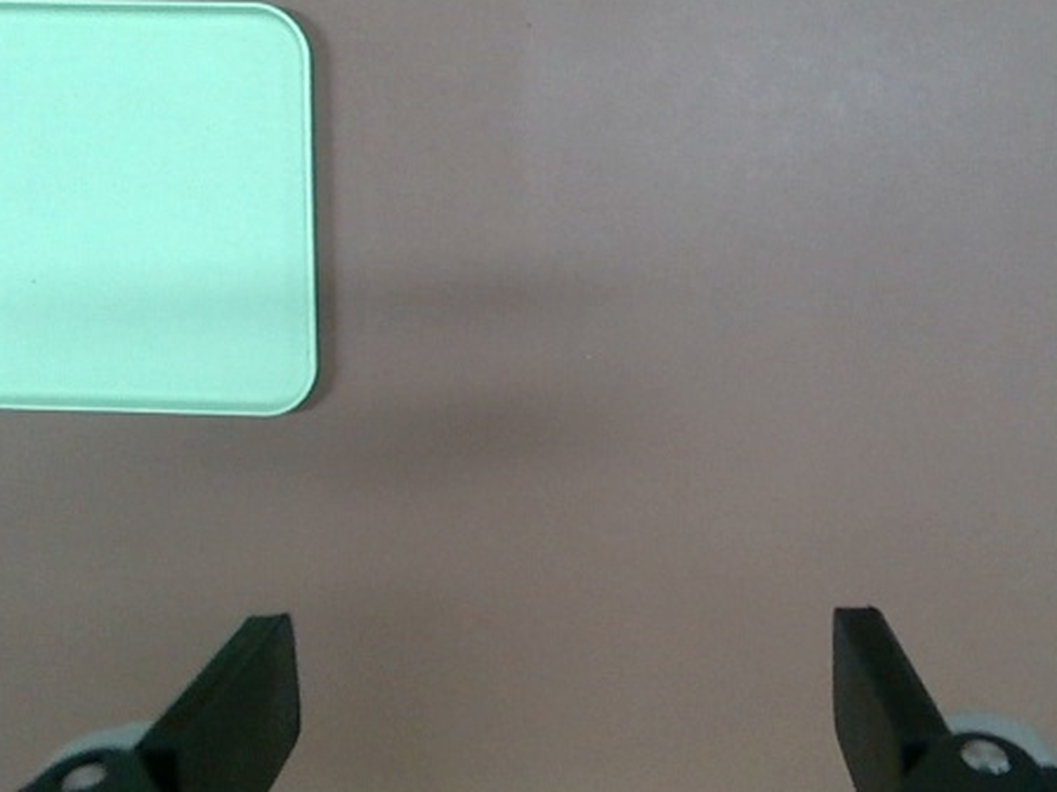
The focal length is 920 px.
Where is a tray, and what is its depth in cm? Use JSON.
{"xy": [88, 168], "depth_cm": 58.7}
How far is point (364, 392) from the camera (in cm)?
60.8
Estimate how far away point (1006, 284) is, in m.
0.590
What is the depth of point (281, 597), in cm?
62.8
